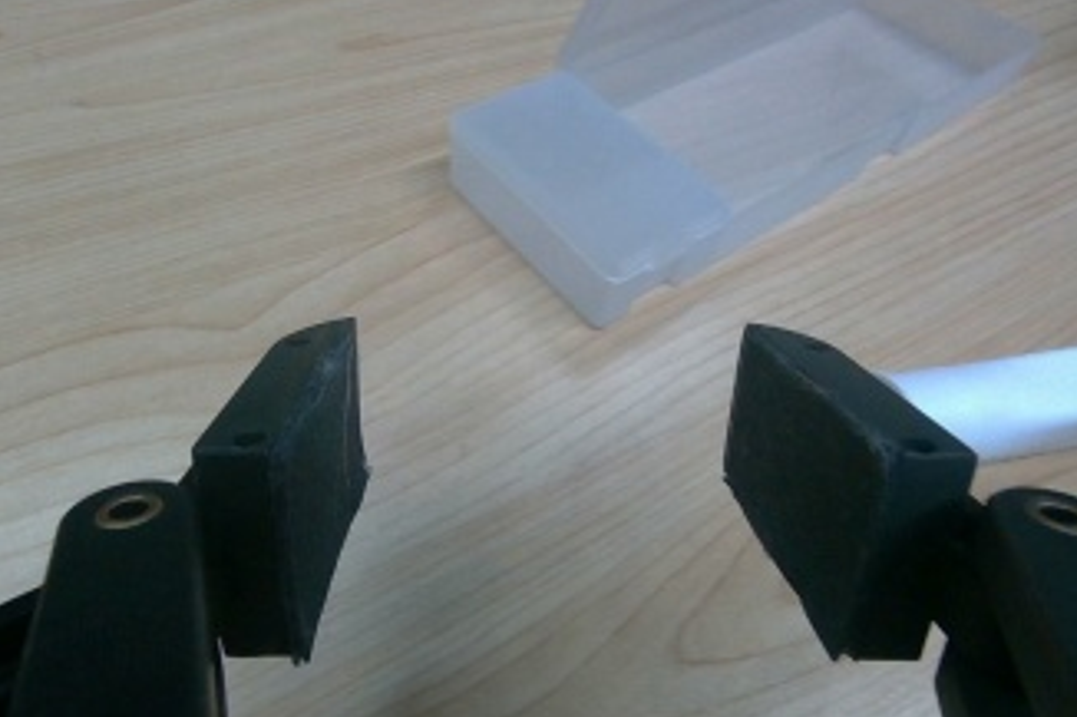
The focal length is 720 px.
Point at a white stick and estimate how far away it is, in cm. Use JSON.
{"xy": [1052, 394], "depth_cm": 16.2}
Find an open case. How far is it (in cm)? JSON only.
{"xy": [705, 140], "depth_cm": 23.9}
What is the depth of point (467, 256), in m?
0.204
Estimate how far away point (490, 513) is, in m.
0.159
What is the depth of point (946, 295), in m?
0.206
